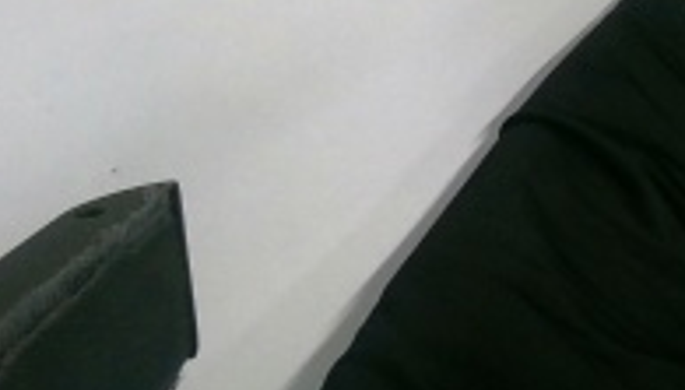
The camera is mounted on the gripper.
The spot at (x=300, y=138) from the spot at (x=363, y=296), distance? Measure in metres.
roughly 0.044 metres

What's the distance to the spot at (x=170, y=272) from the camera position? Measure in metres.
roughly 0.087 metres

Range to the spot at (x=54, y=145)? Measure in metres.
roughly 0.178 metres

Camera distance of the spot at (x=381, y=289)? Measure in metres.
roughly 0.176 metres

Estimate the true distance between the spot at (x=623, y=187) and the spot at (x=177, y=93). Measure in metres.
roughly 0.116 metres

